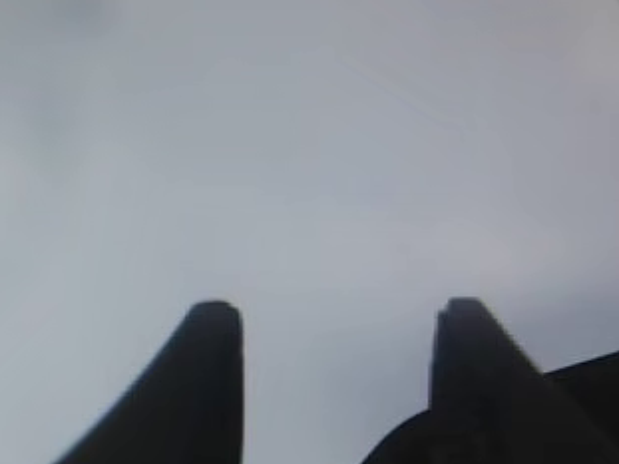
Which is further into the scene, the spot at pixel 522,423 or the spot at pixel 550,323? Given the spot at pixel 522,423 and the spot at pixel 550,323, the farther one from the lens is the spot at pixel 550,323.
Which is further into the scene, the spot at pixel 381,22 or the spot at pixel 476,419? Given the spot at pixel 381,22 and the spot at pixel 476,419, the farther one from the lens is the spot at pixel 381,22.
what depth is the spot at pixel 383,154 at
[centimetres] The spot at pixel 383,154 is at a depth of 37.8 centimetres.
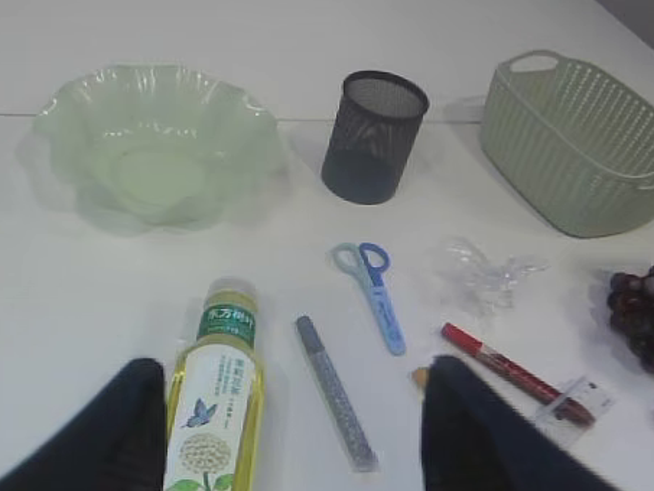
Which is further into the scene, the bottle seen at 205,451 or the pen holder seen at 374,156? Given the bottle seen at 205,451 and the pen holder seen at 374,156, the farther one from the lens is the pen holder.
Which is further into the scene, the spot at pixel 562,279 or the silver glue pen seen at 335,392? Given the spot at pixel 562,279 and the silver glue pen seen at 335,392, the farther one from the lens is the spot at pixel 562,279.
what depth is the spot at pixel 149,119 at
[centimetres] The spot at pixel 149,119 is at a depth of 69.1 centimetres.
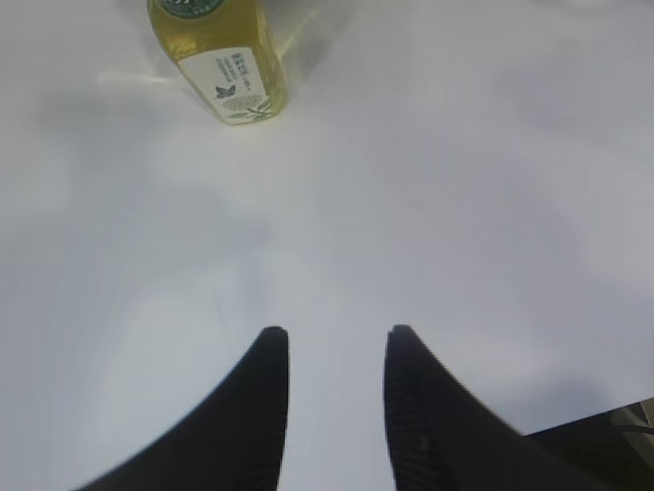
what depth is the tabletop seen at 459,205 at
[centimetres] The tabletop seen at 459,205 is at a depth of 39.7 centimetres.
